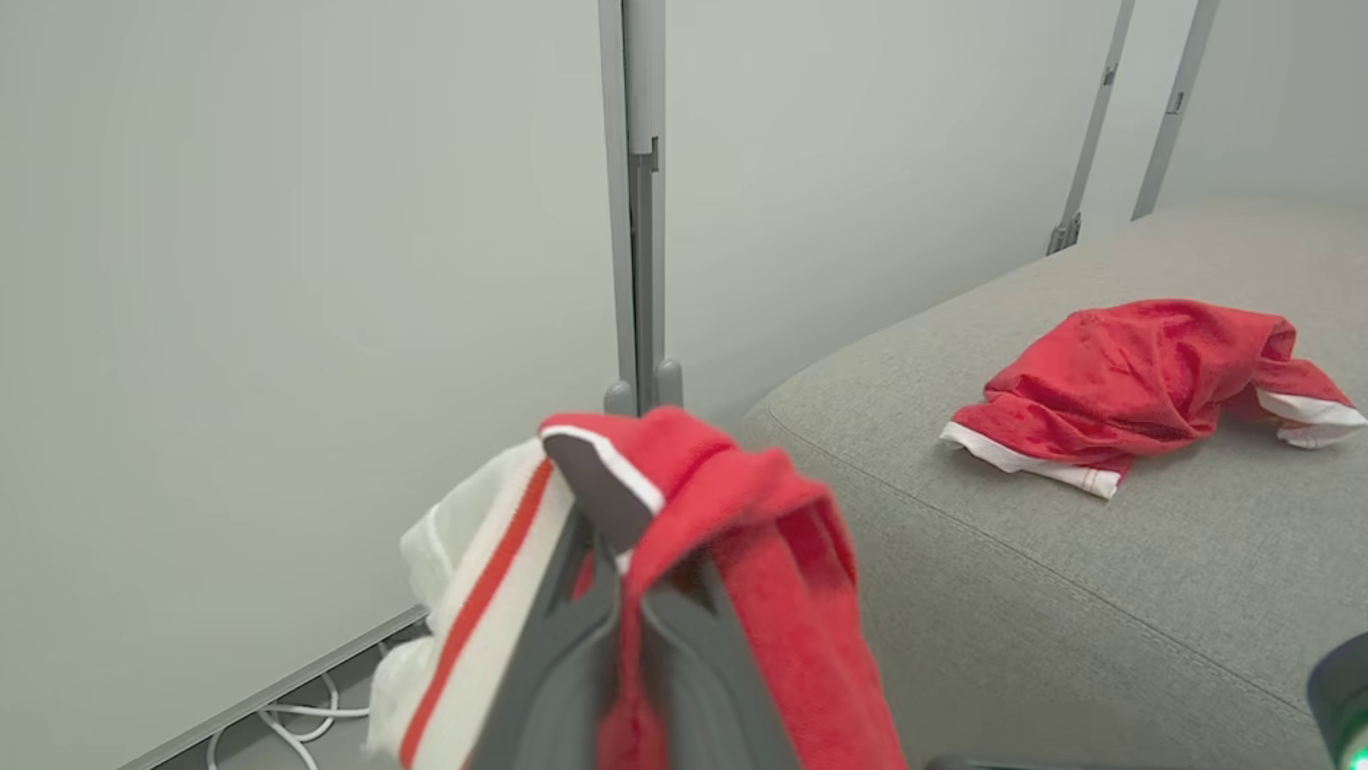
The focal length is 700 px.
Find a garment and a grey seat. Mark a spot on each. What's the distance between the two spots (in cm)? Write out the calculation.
Garment: at (1128, 379), depth ≈ 43.1 cm
Grey seat: at (1102, 632), depth ≈ 39.3 cm
Gap across the image ≈ 15.4 cm
Depth gap = 43.1 - 39.3 = 3.8 cm
Distance = √(gap across the image² + depth gap²) = √(15.4² + 3.8²) = 15.9 cm
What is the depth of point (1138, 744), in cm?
37.8
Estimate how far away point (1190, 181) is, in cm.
122.8
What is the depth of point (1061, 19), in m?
1.090
